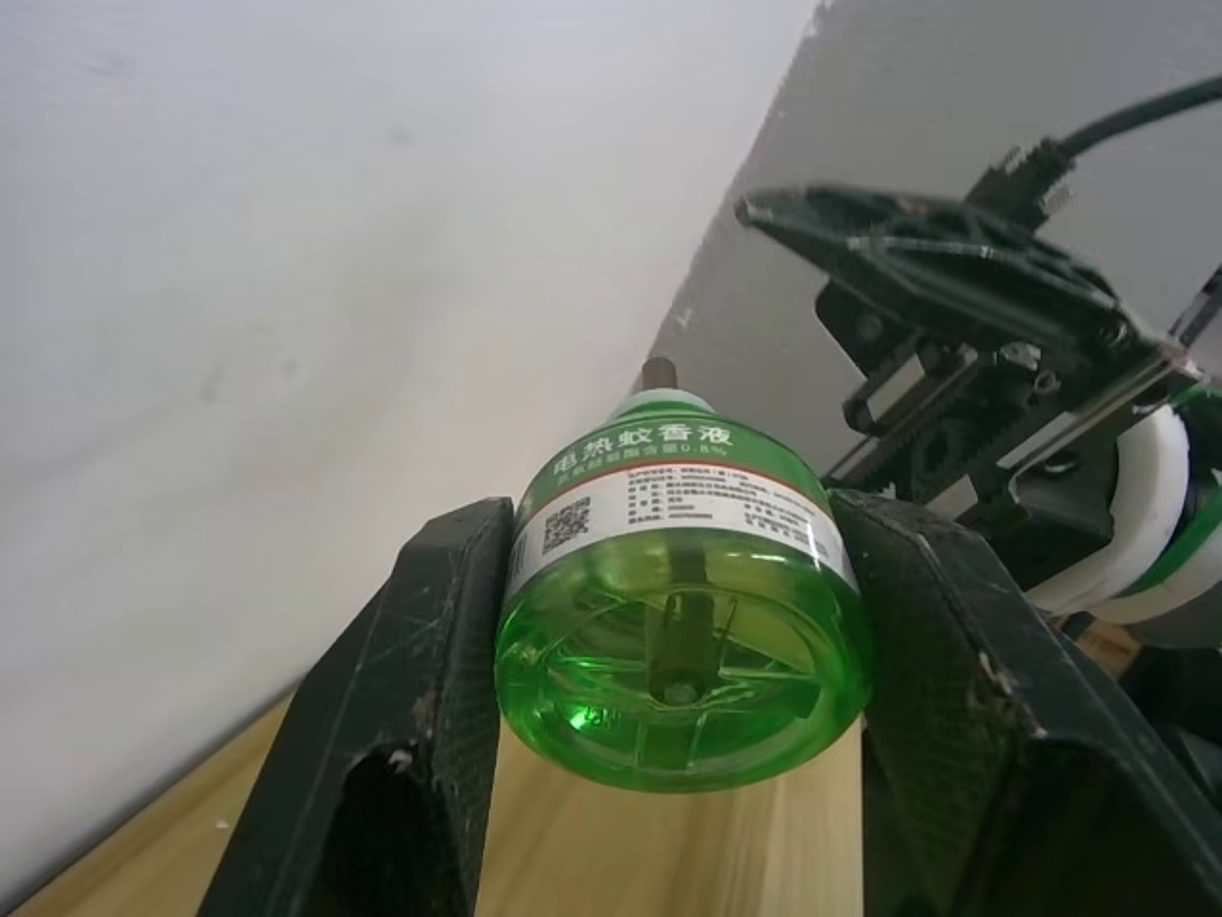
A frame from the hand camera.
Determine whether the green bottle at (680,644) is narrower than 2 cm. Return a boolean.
False
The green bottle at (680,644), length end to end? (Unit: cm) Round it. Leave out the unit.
5
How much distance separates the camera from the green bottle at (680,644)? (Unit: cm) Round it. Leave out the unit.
8
